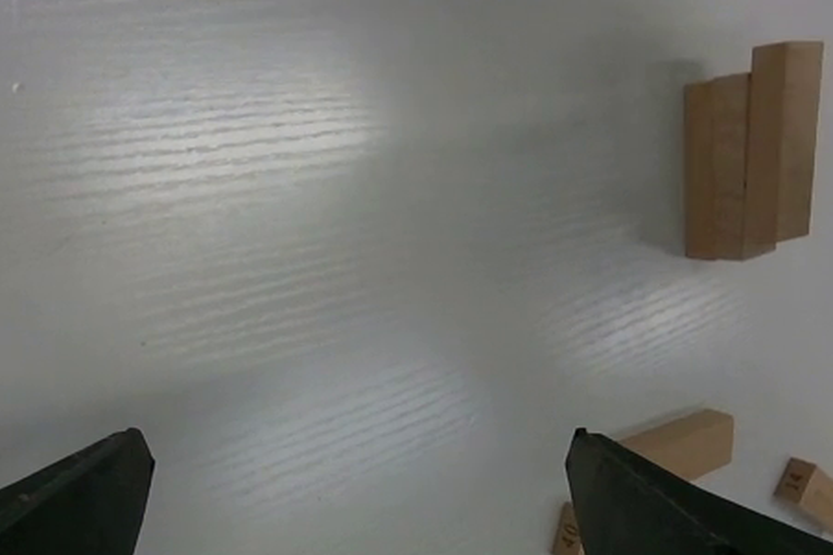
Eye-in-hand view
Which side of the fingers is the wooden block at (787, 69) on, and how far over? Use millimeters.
158 millimeters to the right
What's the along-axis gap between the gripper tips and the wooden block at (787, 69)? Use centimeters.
approx. 17.2 centimeters
